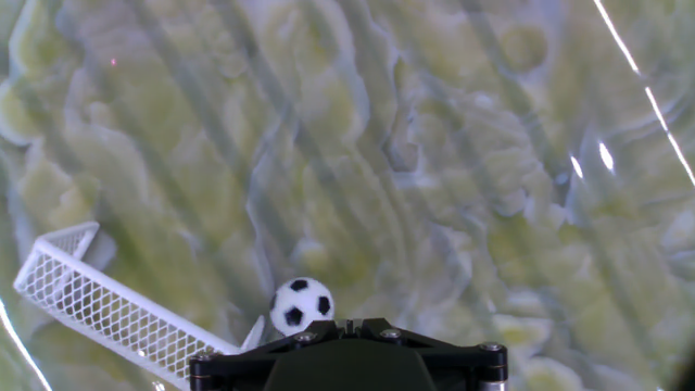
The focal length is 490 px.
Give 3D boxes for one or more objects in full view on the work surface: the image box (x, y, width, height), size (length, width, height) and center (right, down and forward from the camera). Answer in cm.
soccer ball: [270, 278, 64, 59]; [3.5, 2.6, 2.8]; [-2.7, 6.1, 28.3] cm

